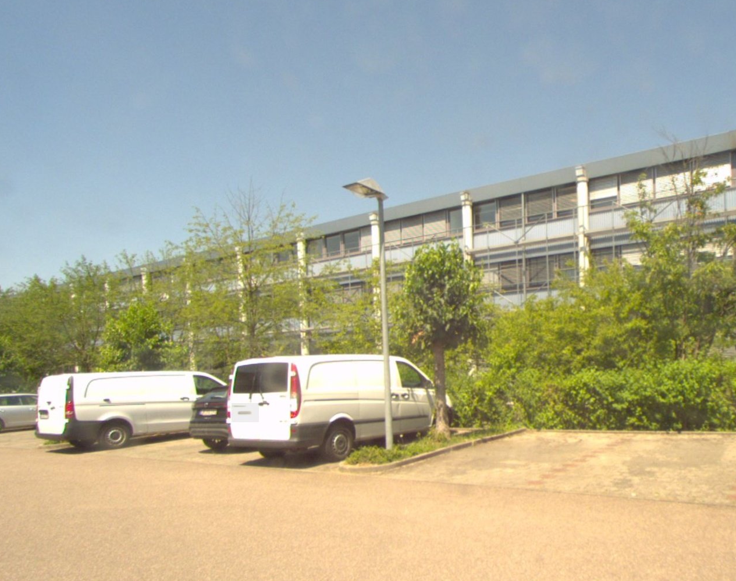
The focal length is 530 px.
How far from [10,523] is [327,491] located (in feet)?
12.8

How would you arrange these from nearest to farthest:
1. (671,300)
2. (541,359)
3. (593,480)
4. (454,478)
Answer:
(593,480)
(454,478)
(671,300)
(541,359)

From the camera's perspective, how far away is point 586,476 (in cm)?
697

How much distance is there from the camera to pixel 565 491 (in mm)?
6177

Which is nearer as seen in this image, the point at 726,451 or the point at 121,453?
the point at 726,451

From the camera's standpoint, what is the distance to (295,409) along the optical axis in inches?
343

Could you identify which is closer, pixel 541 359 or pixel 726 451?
pixel 726 451

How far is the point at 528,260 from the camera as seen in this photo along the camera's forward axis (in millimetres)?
24392

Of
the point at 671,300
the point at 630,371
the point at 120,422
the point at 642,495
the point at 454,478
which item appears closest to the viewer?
the point at 642,495

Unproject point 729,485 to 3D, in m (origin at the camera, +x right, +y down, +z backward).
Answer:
(4.55, 2.40, -5.58)

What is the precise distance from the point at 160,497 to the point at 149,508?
644 millimetres

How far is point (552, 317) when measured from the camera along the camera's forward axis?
45.1 ft

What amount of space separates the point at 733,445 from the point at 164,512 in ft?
30.0

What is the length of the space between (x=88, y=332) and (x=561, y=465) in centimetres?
3474

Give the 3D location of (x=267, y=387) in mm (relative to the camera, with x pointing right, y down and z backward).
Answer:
(-1506, 1608, -9089)

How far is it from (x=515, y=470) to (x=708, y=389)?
4.29 metres

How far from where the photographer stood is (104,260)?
3446 centimetres

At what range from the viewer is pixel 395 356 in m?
17.5

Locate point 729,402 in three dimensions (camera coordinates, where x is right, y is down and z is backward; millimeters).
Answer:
(6850, 2016, -8599)

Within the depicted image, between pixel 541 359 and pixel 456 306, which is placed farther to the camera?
pixel 541 359

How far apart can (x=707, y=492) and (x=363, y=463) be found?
4988 mm

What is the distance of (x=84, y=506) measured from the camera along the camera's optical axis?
27.2 ft

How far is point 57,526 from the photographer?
286 inches
